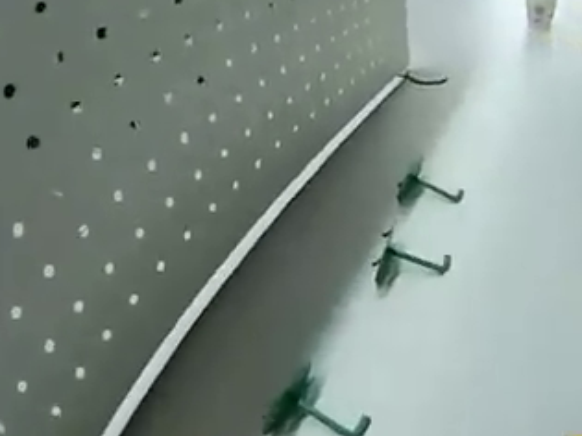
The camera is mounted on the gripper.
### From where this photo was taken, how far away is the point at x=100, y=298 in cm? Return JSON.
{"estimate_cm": 18.7}

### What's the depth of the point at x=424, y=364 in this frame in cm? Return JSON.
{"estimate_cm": 18.5}

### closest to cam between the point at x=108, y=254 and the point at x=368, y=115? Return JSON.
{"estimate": "point at x=108, y=254"}

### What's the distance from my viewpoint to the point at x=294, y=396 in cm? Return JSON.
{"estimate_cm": 18.0}

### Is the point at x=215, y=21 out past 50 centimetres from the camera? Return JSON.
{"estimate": false}

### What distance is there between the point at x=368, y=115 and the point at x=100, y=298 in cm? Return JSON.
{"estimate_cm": 32.7}

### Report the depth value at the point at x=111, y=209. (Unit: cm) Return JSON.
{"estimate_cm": 18.7}

